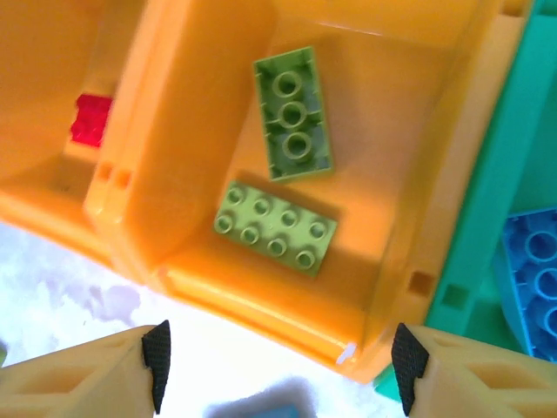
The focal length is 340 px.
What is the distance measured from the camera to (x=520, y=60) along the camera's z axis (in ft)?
0.327

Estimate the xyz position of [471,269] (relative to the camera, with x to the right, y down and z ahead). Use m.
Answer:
(0.057, 0.017, 0.100)

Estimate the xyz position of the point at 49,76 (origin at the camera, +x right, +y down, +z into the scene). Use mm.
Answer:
(-141, -84, 208)

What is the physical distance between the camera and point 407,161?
0.586 ft

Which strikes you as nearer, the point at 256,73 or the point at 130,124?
the point at 130,124

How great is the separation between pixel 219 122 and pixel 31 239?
17.2cm

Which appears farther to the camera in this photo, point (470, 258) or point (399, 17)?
point (399, 17)

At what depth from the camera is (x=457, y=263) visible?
10.1cm

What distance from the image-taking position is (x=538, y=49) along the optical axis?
99 mm

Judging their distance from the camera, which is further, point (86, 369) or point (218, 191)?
point (218, 191)

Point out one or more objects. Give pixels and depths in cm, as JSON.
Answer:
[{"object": "blue lego", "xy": [531, 279], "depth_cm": 14.6}, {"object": "green container", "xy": [487, 218], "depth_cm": 10.0}]

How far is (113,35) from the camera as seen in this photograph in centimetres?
22.6

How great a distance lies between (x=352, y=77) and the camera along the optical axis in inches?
7.36

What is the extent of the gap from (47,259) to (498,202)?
0.875 ft

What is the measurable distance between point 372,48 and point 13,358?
1.024 feet

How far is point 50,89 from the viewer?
0.691 ft

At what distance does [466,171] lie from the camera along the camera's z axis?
104 millimetres

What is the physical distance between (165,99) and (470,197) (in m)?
0.112
